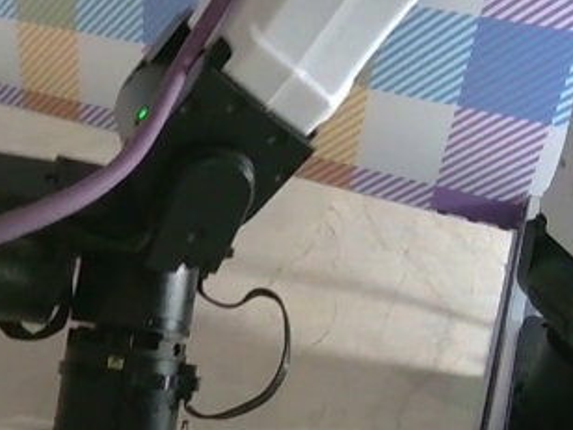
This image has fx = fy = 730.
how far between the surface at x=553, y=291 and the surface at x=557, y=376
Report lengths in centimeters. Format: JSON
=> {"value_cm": 5.8}
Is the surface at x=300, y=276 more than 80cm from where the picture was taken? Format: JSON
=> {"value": false}
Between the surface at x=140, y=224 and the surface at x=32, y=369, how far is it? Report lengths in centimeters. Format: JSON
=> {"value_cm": 25.6}
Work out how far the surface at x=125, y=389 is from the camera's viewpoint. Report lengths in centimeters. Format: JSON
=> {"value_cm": 29.8}
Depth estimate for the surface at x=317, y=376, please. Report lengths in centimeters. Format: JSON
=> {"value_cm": 51.1}
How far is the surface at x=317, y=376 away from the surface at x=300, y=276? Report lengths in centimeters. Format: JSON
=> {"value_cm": 11.8}
